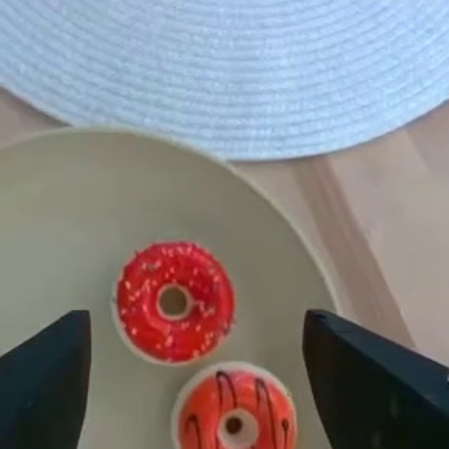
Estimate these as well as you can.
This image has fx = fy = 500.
the red-glazed donut seen at (175, 301) depth from viewpoint: 0.195 m
the orange-glazed donut seen at (233, 421) observed depth: 0.187 m
width (the red-glazed donut seen at (175, 301)): 0.046 m
